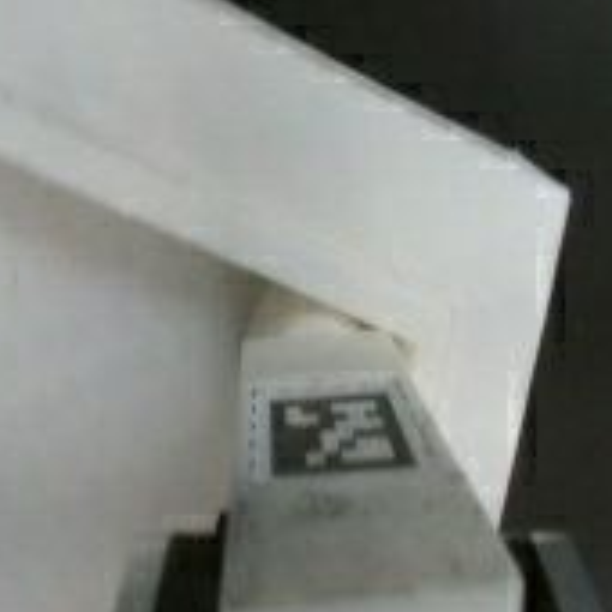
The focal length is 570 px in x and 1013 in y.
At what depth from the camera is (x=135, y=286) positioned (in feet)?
0.48

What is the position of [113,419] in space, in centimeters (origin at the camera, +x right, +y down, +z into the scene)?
(-5.1, 1.7, 15.3)

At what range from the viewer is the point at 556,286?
15.7 cm

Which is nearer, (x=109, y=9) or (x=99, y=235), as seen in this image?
(x=109, y=9)

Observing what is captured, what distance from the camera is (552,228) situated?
0.12 meters

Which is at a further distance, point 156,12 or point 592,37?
point 592,37

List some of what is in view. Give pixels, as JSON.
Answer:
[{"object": "leg", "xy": [354, 477]}]

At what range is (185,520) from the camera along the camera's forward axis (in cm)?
16.0

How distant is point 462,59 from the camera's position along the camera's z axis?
14.5 cm

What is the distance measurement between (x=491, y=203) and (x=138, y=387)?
0.306 ft

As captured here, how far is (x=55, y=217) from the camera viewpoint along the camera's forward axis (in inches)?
5.64

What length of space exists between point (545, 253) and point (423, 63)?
0.04m

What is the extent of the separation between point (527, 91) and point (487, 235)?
0.04 m

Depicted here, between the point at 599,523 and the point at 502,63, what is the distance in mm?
84

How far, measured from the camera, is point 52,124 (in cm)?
11.3

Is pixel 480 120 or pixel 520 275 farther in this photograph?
pixel 480 120

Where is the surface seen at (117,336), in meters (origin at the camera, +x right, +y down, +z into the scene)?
(-0.049, 0.004, 0.150)

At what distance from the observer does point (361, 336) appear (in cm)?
12.5
